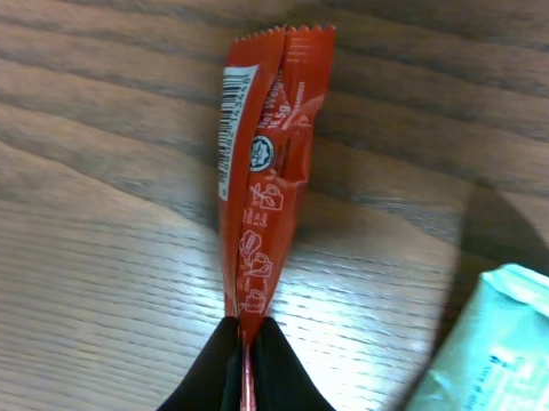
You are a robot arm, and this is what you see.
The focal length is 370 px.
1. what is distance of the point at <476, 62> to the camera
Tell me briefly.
3.8 inches, roughly.
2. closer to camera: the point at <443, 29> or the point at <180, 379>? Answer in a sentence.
The point at <443, 29> sits closer.
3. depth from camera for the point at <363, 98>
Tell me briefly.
3.9 inches from the camera.
